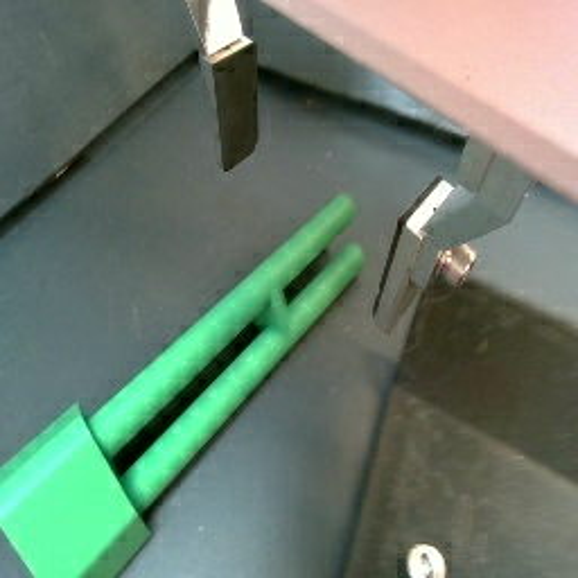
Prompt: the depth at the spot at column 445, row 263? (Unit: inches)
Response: 4.3 in.

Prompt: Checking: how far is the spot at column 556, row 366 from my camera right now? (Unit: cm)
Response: 12.4 cm.

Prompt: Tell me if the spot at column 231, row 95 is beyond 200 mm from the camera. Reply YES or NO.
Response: NO.

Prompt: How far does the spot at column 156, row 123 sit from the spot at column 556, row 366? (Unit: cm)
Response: 24.4 cm.

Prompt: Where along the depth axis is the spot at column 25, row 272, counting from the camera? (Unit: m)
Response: 0.177 m.

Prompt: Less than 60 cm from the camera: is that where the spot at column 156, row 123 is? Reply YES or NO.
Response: YES.

